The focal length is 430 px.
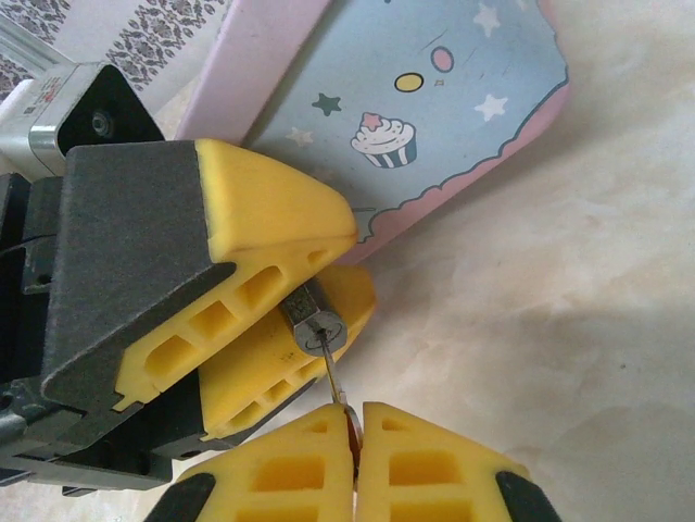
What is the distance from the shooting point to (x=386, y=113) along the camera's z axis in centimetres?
10.9

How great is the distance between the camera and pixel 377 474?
0.209 ft

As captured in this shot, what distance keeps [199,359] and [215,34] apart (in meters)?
0.62

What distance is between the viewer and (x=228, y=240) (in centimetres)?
7.9

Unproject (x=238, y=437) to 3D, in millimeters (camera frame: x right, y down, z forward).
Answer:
(-36, 57, 141)

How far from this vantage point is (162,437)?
0.12 metres

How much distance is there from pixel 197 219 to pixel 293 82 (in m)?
0.04

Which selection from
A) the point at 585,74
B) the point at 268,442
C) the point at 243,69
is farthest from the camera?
the point at 585,74

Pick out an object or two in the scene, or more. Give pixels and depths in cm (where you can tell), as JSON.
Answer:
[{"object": "thin silvery key", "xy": [335, 381]}, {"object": "tiny dark padlock", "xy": [315, 323], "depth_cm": 11.2}]

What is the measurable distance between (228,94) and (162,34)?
2.068 ft

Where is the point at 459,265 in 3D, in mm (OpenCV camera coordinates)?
(41, 0, 155)

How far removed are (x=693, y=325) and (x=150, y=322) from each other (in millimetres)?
121

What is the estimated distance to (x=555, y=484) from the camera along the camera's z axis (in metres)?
0.10

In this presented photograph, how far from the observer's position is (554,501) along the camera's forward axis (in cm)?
10.4

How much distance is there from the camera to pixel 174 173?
0.299 ft

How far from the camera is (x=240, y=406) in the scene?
0.12 m

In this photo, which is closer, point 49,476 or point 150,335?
point 150,335

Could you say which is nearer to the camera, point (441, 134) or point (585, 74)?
point (441, 134)
